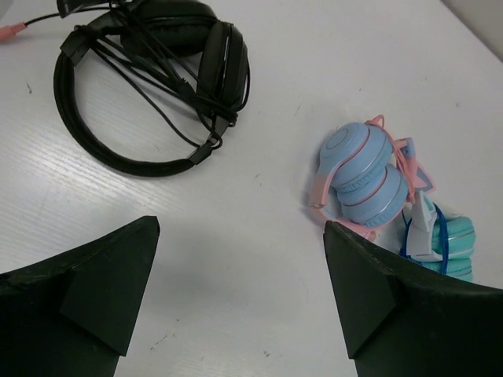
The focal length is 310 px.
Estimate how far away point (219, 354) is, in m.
0.343
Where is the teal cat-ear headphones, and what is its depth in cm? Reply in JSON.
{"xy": [438, 243], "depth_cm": 39.5}
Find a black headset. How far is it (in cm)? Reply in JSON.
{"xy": [159, 31], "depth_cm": 26.6}
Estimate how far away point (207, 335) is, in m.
0.338
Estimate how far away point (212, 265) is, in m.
0.344
